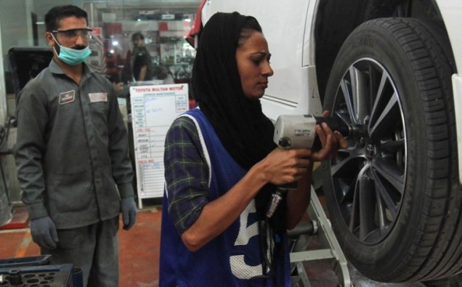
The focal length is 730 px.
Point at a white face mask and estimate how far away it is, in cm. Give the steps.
Location: (72, 54)
Edge pixels: (53, 48), (87, 58)
Span in the image = sqrt((87 - 53)^2 + (58 - 48)^2) = 35 px
True span: about 14.2 cm
Distance from the camera = focal length * true span / span in the image = 730 * 14.2 / 35 = 296.2 cm
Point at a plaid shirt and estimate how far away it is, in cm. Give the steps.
Location: (185, 173)
Edge pixels: (182, 116), (187, 228)
Span in the image = sqrt((187 - 182)^2 + (228 - 116)^2) = 112 px
True span: about 30.2 cm
Distance from the camera = focal length * true span / span in the image = 730 * 30.2 / 112 = 196.8 cm
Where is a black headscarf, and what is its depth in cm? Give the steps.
Location: (233, 101)
Edge pixels: (211, 18), (272, 229)
Span in the image = sqrt((272 - 211)^2 + (229 - 18)^2) = 220 px
True span: about 61.0 cm
Distance from the camera = focal length * true span / span in the image = 730 * 61.0 / 220 = 202.4 cm
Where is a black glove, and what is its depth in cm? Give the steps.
Location: (128, 212)
Edge pixels: (128, 229), (130, 196)
Span in the image = sqrt((130 - 128)^2 + (229 - 196)^2) = 33 px
True span: about 14.1 cm
Distance from the camera = focal length * true span / span in the image = 730 * 14.1 / 33 = 311.9 cm
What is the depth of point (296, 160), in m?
1.91
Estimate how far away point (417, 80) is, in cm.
192.3
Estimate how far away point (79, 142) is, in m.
2.88
